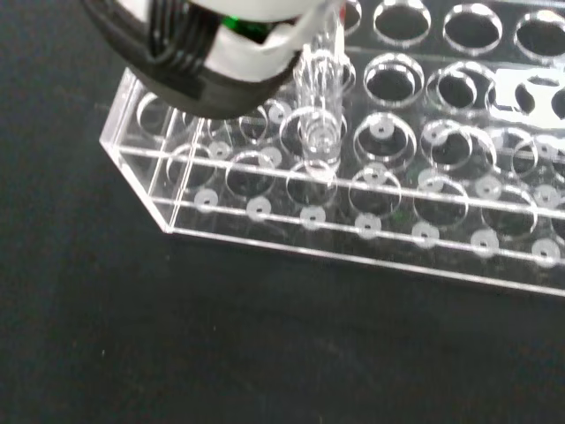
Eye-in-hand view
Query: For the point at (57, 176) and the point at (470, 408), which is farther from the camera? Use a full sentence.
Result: Measured from the camera, the farther of the point at (57, 176) and the point at (470, 408) is the point at (57, 176).
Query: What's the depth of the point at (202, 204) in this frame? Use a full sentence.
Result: The point at (202, 204) lies at roughly 0.239 metres from the camera.
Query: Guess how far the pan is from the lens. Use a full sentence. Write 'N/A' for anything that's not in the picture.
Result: N/A
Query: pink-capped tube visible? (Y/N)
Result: N
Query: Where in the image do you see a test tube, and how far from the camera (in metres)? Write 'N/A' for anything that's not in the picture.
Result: (320, 114), 0.191 metres
